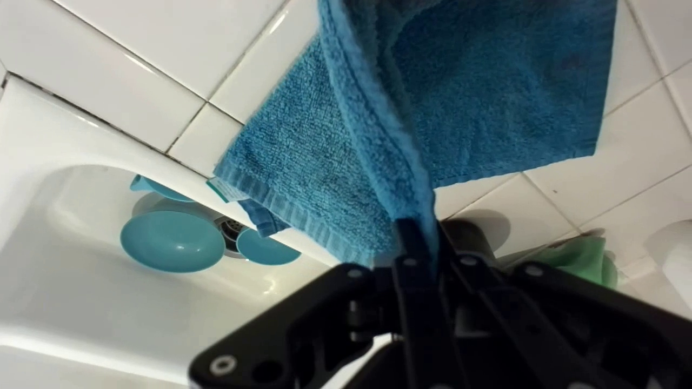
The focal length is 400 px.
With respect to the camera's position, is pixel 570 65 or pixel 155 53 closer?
pixel 155 53

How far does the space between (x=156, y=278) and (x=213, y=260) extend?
4.32 inches

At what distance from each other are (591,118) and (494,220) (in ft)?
0.389

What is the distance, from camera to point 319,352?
106 mm

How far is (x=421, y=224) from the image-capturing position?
0.522 feet

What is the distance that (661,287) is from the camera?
19.09 inches

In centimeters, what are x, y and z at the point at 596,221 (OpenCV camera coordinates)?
(24.0, 2.3, 38.5)

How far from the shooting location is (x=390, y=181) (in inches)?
6.35

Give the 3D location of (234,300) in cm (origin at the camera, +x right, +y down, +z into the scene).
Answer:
(-21.1, 19.0, 73.4)

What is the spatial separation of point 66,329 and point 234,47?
50.2cm

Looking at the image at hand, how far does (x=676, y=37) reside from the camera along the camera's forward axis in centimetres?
25.6

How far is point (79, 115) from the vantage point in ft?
0.848

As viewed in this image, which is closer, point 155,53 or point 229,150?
point 155,53

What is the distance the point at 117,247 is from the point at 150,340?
0.153 metres

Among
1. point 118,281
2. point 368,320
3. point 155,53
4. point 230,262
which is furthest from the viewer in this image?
point 230,262

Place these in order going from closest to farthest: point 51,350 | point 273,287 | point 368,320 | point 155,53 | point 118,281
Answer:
1. point 368,320
2. point 155,53
3. point 51,350
4. point 118,281
5. point 273,287

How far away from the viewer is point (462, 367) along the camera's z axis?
2.96 inches

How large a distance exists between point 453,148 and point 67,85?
0.857 ft

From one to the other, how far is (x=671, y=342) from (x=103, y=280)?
0.673 meters

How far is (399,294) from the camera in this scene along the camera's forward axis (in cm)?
10.3

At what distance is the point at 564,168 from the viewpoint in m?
0.331

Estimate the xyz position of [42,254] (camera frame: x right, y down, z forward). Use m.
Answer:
(-0.422, 0.079, 0.547)

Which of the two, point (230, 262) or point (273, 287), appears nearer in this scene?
point (230, 262)
